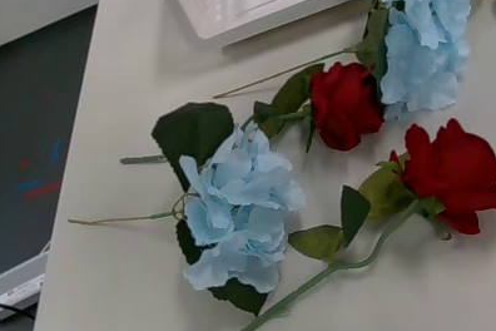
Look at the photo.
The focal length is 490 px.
(1) Find the distance between the green stem seen at <412, 208> and the camera. No need to be exact.
Solution: 39 centimetres.
(2) Say how far the blue flower seen at <243, 206> is from the dark leaf seen at <199, 133>. No need to be exact.
Solution: 9 centimetres.
(3) What's the minimum gripper opening that fits around the red rose seen at <343, 105>? No need to be exact.
Solution: 6 centimetres.
(4) What depth would a depth sensor at the camera report for the blue flower seen at <243, 206>? No need to be exact.
Solution: 41 centimetres.
